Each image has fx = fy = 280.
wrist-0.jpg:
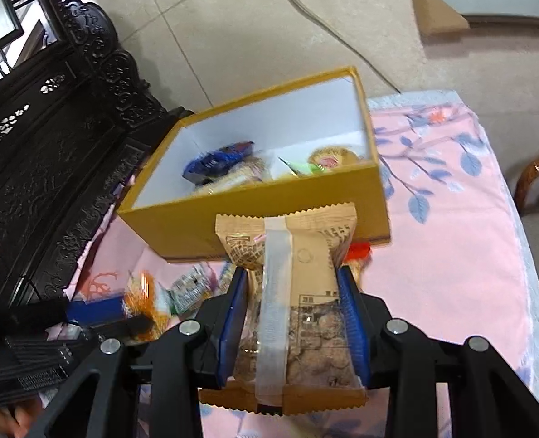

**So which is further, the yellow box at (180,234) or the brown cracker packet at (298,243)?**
the yellow box

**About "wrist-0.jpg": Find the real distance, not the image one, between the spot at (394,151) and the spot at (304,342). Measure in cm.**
approximately 36.3 cm

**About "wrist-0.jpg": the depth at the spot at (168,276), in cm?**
approximately 39.8 cm

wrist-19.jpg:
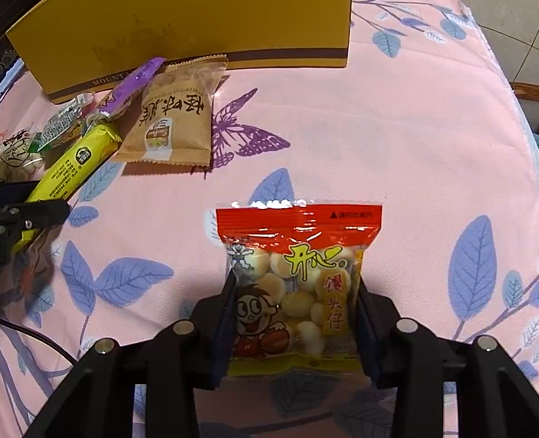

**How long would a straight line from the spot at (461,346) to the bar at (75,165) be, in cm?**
approximately 23.6 cm

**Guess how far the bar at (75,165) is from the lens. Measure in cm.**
approximately 16.3 cm

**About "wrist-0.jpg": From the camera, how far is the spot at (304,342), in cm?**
approximately 8.6 cm

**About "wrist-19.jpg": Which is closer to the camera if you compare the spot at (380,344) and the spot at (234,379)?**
the spot at (380,344)

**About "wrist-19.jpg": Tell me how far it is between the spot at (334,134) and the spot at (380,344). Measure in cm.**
approximately 12.6 cm

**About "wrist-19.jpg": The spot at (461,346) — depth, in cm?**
approximately 6.5 cm

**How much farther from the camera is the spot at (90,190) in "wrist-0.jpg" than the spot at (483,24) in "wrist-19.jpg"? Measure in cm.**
19.2 cm

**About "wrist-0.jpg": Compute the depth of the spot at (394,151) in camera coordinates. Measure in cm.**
approximately 37.3 cm

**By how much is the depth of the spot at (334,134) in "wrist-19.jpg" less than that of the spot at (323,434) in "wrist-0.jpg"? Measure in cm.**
2.9 cm

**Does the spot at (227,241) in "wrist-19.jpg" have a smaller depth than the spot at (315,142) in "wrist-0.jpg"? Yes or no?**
yes

